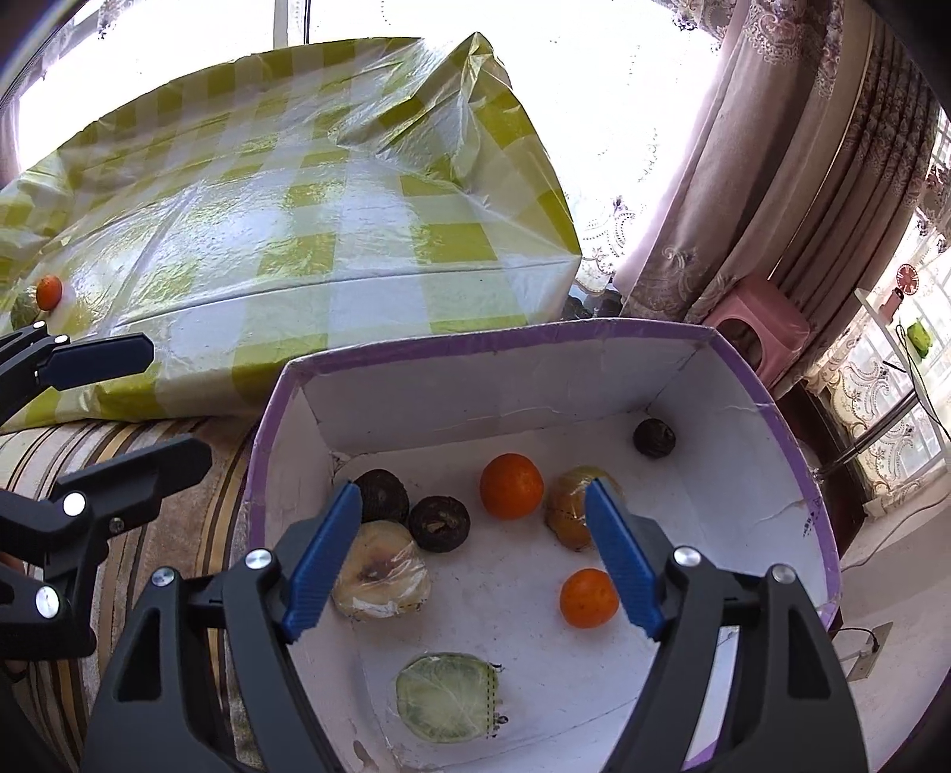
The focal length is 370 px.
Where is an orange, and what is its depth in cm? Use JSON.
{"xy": [513, 484], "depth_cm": 23.1}
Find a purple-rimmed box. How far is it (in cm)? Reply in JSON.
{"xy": [563, 395], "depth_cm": 26.8}
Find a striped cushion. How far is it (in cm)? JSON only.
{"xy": [200, 533], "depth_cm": 12.6}
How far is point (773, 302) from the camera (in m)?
0.789
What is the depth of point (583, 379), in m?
0.257
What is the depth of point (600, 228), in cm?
97.1
